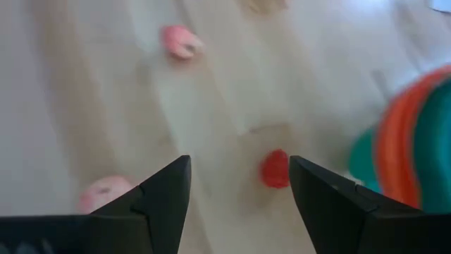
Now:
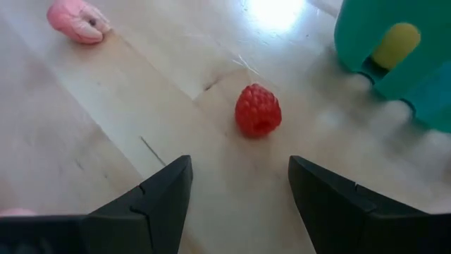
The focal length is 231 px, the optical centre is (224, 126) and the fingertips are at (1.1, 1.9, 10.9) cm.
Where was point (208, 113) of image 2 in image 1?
[245, 150]
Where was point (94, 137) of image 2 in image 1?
[164, 140]
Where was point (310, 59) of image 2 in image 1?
[338, 146]
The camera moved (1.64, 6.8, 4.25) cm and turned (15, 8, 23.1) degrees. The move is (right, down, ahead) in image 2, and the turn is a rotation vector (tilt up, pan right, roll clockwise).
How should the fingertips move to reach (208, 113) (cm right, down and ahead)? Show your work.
Same point in image 1: (245, 150)
Lens distortion: small
With the camera's turn undone = (245, 150) rotated by (-15, -8, -23.1) degrees = (234, 208)
Disparity in y = 208 - 113 = 95 px
Pixels from centre = 208 - 126 = 82 px
Depth = (focal length × move down - pixels from centre × move ahead) / disparity = (231 × 6.8 - 82 × 4.25) / 95 = (1570.8 - 348.5) / 95 = 1222.3 / 95 = 12.9 cm
Right of the camera = (x - centre x) × depth / focal length = (208 - 224) × 12.9 / 231 = -0.9 cm
Down from the camera = (y - centre y) × depth / focal length = (113 - 126) × 12.9 / 231 = -0.7 cm
From the fingertips = (right, down, depth) - fingertips = (-0.9, -0.7, 12.9) - (1.1, 1.9, 10.9) = (-2.0, -2.6, 2.0) cm
If I closed now, would that point be between the fingertips? no
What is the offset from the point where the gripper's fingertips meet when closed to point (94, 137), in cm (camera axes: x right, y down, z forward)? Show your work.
Same point in image 1: (164, 140)
Lens distortion: small
With the camera's turn undone = (164, 140) rotated by (-15, -8, -23.1) degrees = (148, 236)
Disparity in y = 236 - 137 = 99 px
Pixels from centre = 236 - 126 = 110 px
Depth = (focal length × move down - pixels from centre × move ahead) / disparity = (231 × 6.8 - 110 × 4.25) / 99 = (1570.8 - 467.5) / 99 = 1103.3 / 99 = 11.1 cm
Right of the camera = (x - centre x) × depth / focal length = (94 - 224) × 11.1 / 231 = -6.2 cm
Down from the camera = (y - centre y) × depth / focal length = (137 - 126) × 11.1 / 231 = 0.5 cm
From the fingertips = (right, down, depth) - fingertips = (-6.2, 0.5, 11.1) - (1.1, 1.9, 10.9) = (-7.3, -1.4, 0.2) cm
If I closed now, would that point be between the fingertips? no
